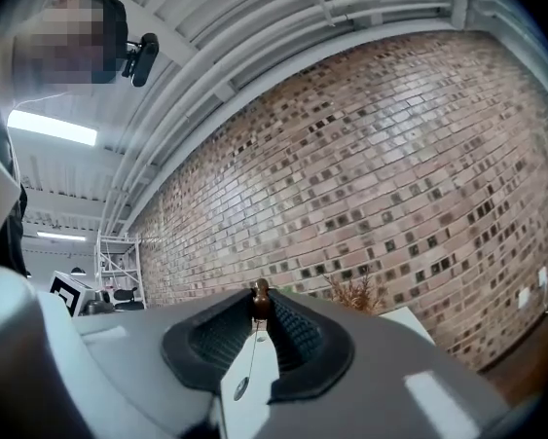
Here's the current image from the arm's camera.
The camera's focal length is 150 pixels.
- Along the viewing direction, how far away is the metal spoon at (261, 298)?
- Roughly 9.9 centimetres from the viewpoint.
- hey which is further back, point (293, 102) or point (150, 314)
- Point (293, 102) is deeper.
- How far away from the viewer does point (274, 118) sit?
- 89.2 centimetres.
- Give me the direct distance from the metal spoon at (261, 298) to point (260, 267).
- Estimated: 74.8 centimetres.
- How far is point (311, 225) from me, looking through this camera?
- 71.7 centimetres, roughly.
